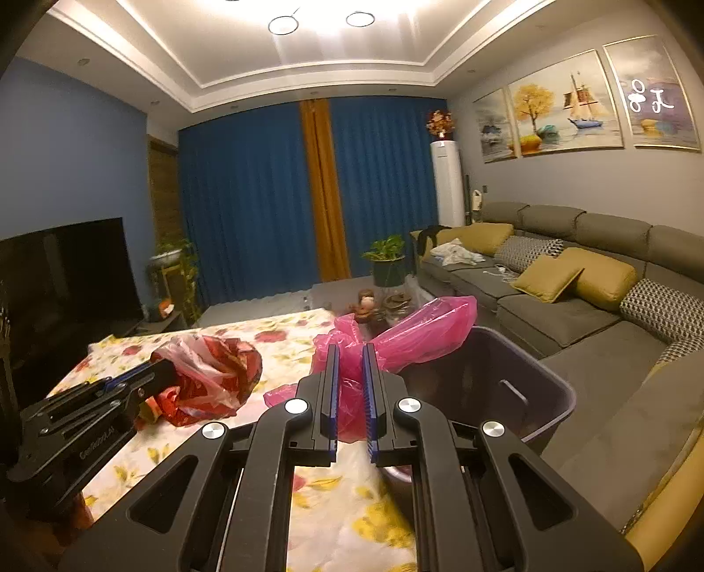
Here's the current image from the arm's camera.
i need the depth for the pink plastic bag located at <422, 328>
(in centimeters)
14.3 centimeters.
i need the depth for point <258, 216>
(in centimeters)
309.8 centimeters.
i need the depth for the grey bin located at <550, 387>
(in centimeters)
24.8 centimeters.
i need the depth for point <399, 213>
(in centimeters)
332.1 centimeters.
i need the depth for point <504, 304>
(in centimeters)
144.2 centimeters.
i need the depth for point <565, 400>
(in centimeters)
21.5 centimeters.
